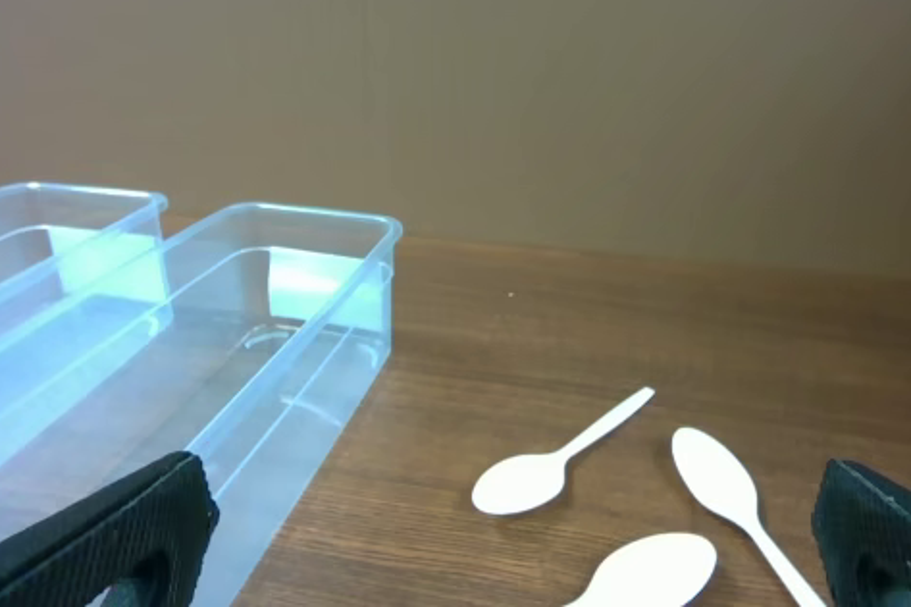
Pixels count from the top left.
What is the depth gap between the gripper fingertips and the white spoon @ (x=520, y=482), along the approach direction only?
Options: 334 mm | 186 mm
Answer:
186 mm
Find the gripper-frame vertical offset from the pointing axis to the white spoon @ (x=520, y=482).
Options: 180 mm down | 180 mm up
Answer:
180 mm down
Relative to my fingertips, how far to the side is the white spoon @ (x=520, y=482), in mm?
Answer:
3 mm right
